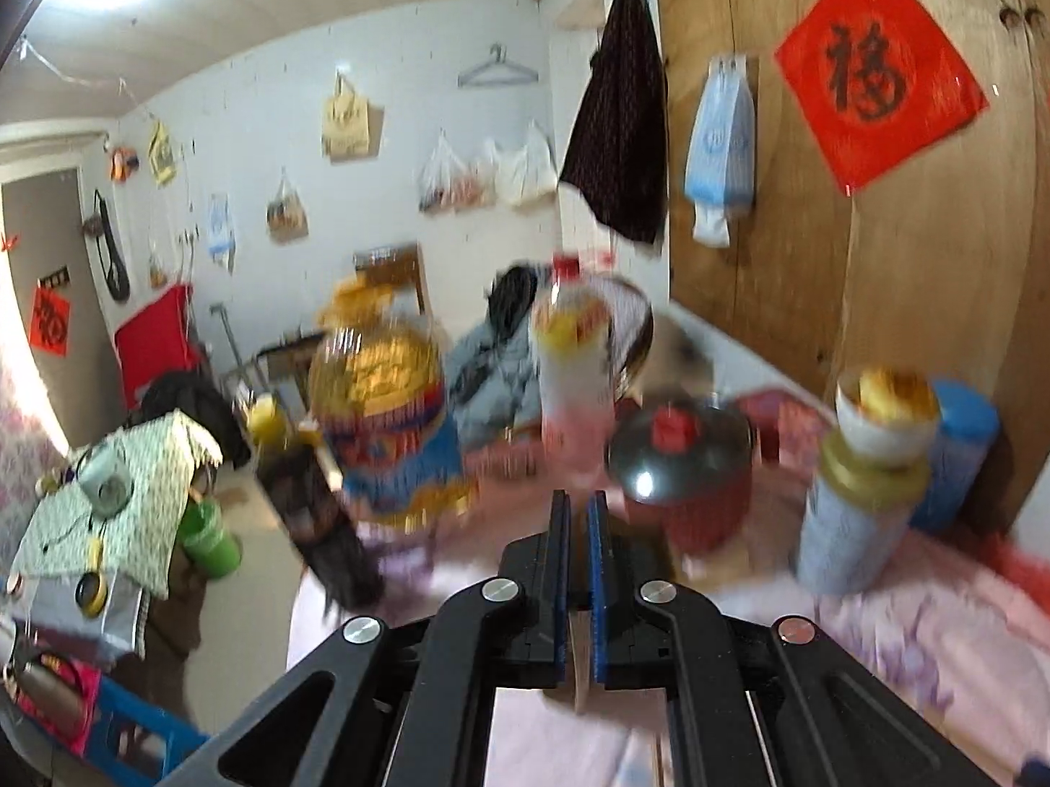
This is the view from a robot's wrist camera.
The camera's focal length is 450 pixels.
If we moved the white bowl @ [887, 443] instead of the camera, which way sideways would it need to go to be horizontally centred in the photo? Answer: left
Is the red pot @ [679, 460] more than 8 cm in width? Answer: yes
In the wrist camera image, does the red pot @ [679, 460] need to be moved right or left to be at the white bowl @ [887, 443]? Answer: right
